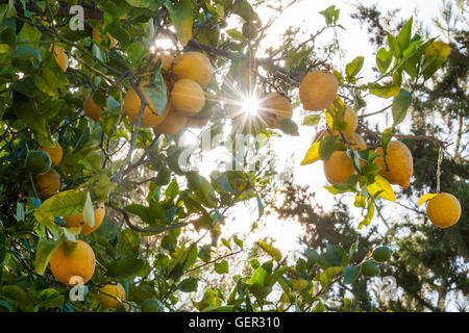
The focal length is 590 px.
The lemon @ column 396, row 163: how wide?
Approx. 0.065 m.
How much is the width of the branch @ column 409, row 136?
Approx. 0.005 m.
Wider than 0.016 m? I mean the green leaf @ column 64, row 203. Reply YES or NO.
YES.
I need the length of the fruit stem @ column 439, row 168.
Approx. 0.090 m.
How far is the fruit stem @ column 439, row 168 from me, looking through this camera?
Approx. 1.156 m.
